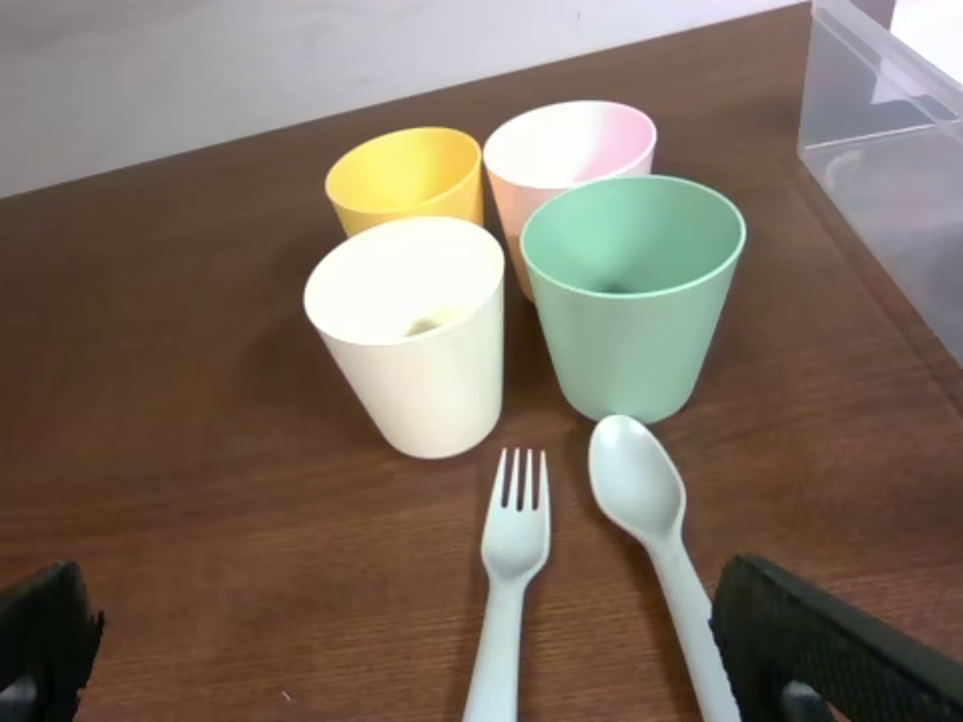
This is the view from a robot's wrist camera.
What's the planar correction from the current tool axis to the container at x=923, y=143? Answer in inches.
8.0 right, 1.5 up
how much further does the gripper need to advance to be level with the fork
Answer in inches. Digits only.
5.2
Is the fork left or right of the gripper, and by how much? Answer in inches.
1.6 right
Would moving the gripper 10 in in its pointing direction leave it still before the container? True or false?
False.
